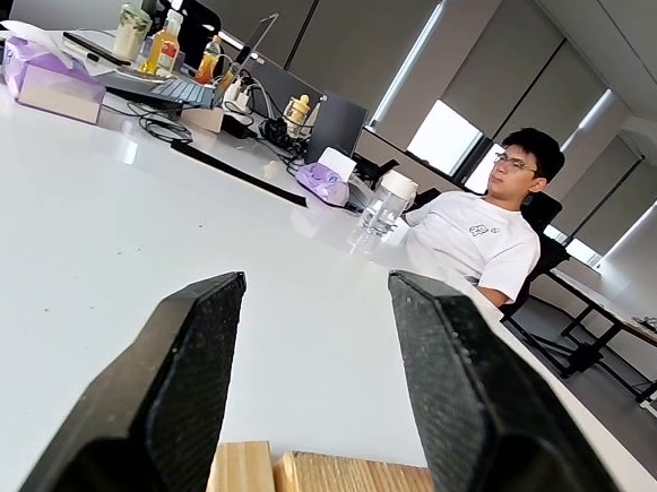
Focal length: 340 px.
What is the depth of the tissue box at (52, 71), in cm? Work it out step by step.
Real size ≈ 8.0 cm
Edge pixels: (42, 109), (59, 50)
Apparent size = sqrt((59 - 42)^2 + (109 - 50)^2) = 61 px
Distance = focal length * real size / apparent size = 340 * 8.0 / 61 = 44.6 cm
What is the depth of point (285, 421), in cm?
23.8
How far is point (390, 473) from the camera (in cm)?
22.1
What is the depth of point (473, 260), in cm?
107.2
